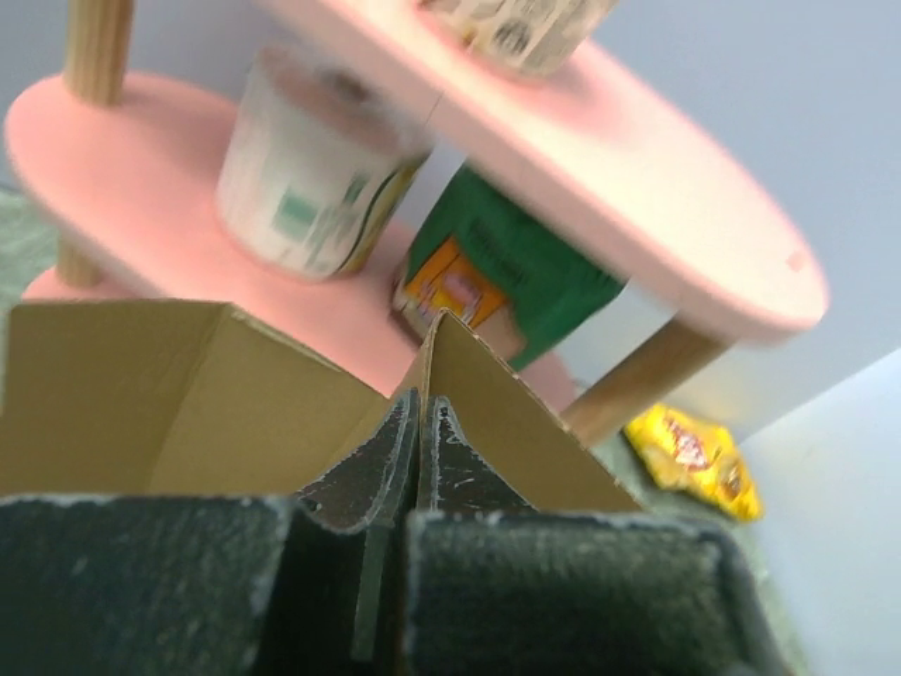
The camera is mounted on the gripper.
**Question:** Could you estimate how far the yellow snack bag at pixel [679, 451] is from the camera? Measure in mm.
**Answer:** 700

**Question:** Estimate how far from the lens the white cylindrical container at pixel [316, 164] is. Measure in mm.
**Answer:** 267

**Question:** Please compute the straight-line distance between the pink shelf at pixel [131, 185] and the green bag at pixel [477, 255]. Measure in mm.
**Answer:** 195

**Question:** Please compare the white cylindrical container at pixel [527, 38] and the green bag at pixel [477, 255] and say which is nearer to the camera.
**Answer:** white cylindrical container

